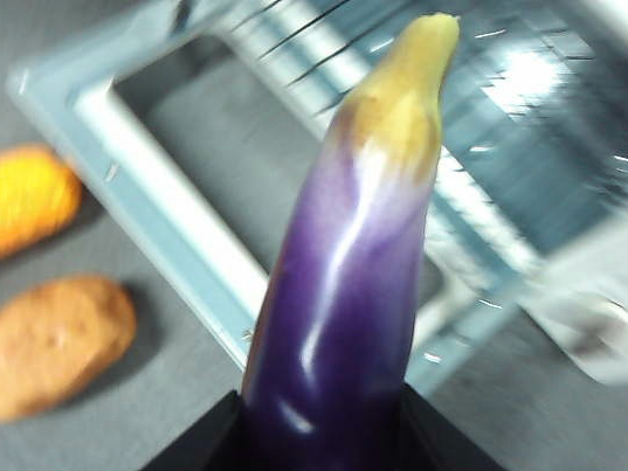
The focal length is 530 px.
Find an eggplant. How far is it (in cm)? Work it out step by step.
Position in the image: (337, 339)
Edges: (272, 281), (416, 296)
Size in pixels = √((416 - 272)² + (296 - 281)²) = 145 px
Real size ≈ 2.7 cm
Distance from the camera = focal length × real size / size in pixels = 530 × 2.7 / 145 = 9.9 cm
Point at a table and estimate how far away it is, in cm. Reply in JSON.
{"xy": [109, 456], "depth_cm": 29.4}
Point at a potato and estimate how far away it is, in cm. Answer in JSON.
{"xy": [38, 344], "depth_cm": 25.6}
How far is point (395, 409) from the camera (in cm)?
10.4
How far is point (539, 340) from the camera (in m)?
0.352
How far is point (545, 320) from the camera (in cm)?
32.2
